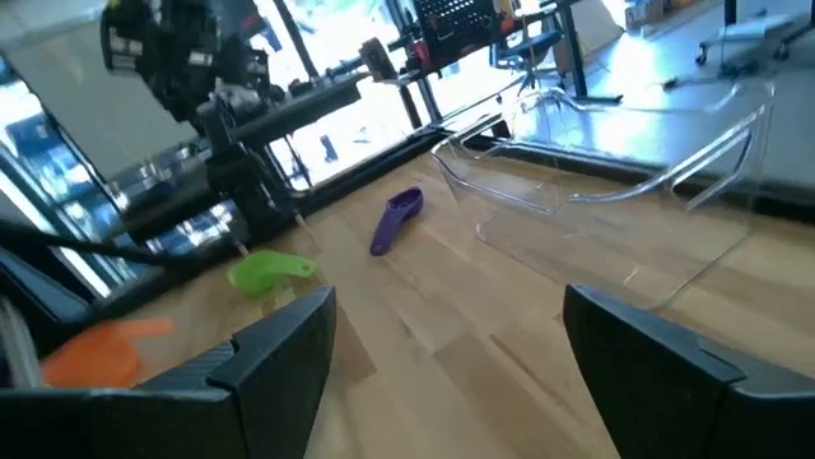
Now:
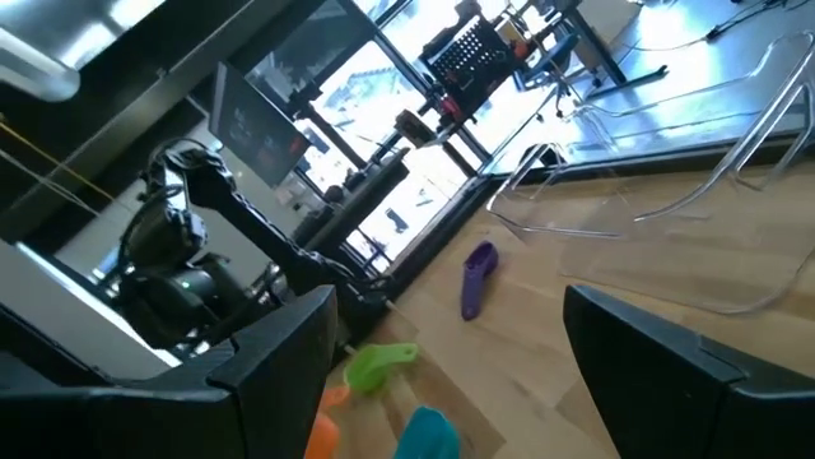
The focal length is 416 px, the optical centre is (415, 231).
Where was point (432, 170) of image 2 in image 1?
[381, 109]
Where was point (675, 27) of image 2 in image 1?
[644, 64]
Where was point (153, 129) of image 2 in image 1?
out of view
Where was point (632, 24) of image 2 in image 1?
[610, 46]
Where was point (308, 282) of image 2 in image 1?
[220, 168]
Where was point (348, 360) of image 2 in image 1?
[238, 259]
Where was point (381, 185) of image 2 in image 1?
[327, 100]
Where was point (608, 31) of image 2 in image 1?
[588, 42]
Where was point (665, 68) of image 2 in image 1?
[621, 97]
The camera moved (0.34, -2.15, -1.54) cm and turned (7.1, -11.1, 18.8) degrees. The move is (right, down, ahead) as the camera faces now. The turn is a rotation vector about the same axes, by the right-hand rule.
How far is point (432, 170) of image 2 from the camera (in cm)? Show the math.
Match in image 1: (381, 109)
Lens distortion: small
Corrected for the turn = (381, 109) rotated by (-7.1, 11.1, -18.8) degrees = (432, 167)
Shift in y = 167 - 170 = -3 px, too small to triangulate
Estimated depth ~ 332.4 cm
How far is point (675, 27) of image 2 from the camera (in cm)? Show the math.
Match in image 1: (644, 64)
Lens distortion: small
Corrected for the turn = (644, 64) rotated by (-7.1, 11.1, -18.8) degrees = (678, 23)
Shift in y = 23 - 27 = -4 px, too small to triangulate
Estimated depth ~ 293.9 cm
